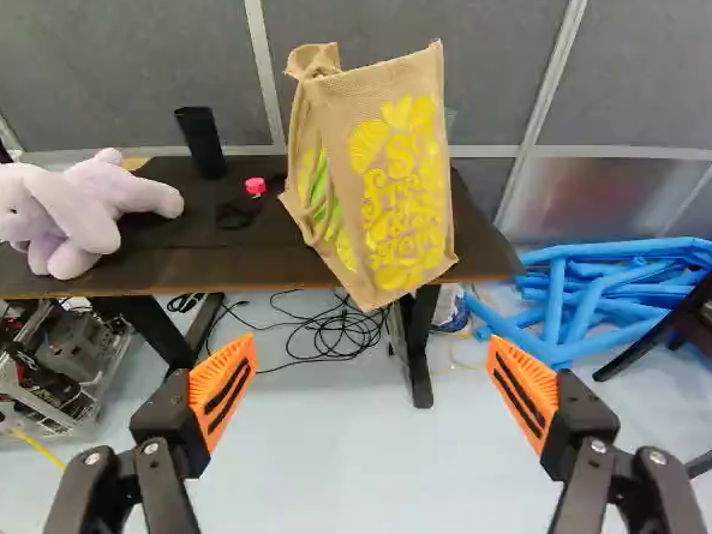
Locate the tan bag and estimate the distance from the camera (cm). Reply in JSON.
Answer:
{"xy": [393, 190], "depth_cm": 38.5}

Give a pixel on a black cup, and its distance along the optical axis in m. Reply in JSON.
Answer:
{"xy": [199, 139], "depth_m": 0.771}

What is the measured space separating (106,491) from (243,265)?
490 mm

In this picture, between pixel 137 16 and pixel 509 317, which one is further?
pixel 509 317

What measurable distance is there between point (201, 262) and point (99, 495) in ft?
1.748

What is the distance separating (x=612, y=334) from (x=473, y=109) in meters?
0.935

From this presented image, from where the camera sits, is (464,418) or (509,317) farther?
(509,317)

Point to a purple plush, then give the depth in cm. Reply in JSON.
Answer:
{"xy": [73, 213], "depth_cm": 52.1}

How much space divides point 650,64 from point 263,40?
3.979 ft

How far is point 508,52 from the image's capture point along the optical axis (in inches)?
34.48

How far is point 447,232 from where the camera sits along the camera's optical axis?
50.2cm

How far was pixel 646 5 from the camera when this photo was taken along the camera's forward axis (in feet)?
2.578

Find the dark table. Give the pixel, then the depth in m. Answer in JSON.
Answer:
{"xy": [145, 256], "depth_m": 0.591}

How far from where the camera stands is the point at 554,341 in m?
0.988

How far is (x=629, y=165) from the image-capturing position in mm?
1069

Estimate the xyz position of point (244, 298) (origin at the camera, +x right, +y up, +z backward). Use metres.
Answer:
(-0.529, -0.152, -1.392)

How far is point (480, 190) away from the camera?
1.132m

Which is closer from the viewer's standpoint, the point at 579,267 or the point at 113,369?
the point at 113,369

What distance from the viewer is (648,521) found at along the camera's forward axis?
0.262 feet

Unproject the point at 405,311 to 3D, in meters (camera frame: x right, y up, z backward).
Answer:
(0.213, -0.193, -1.213)

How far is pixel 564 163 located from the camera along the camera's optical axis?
107.0 centimetres
